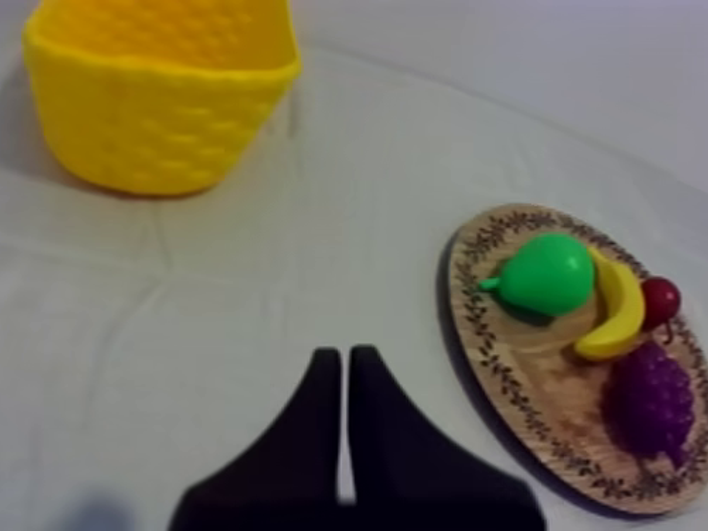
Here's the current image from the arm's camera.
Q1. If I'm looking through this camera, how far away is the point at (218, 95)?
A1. about 32 cm

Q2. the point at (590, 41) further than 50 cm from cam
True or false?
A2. true

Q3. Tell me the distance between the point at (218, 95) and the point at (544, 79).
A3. about 55 cm

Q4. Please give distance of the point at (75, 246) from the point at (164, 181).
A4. about 8 cm

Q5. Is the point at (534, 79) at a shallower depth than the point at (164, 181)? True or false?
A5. false

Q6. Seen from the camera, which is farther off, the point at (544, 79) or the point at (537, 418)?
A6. the point at (544, 79)

